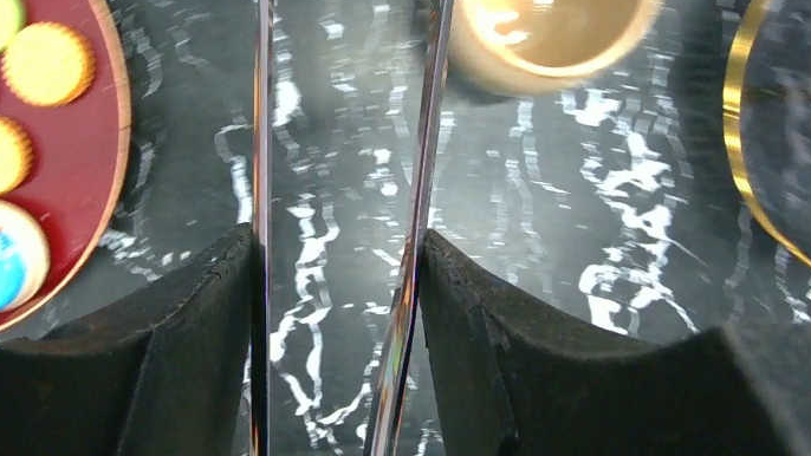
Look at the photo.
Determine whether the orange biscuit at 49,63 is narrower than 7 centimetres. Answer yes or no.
yes
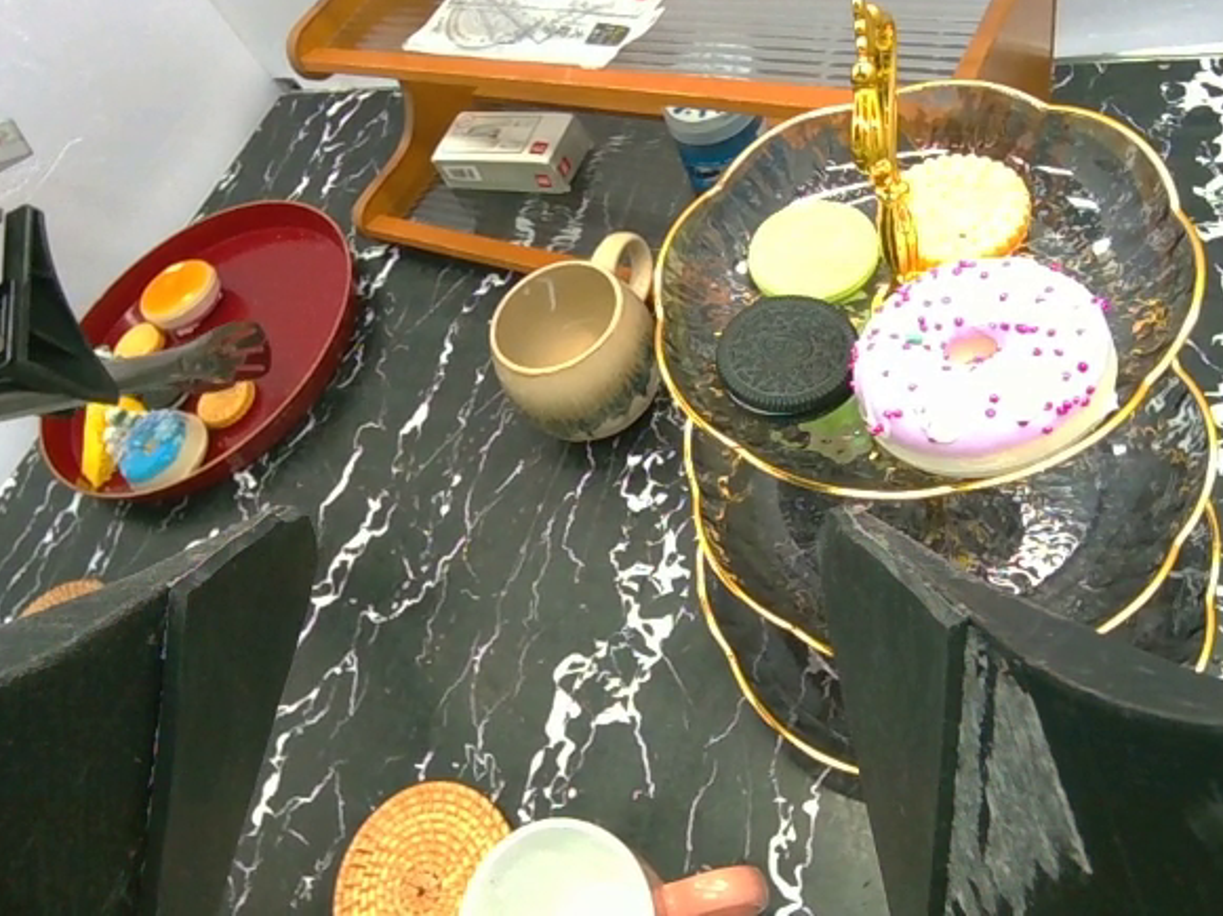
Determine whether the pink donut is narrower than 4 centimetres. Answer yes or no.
no
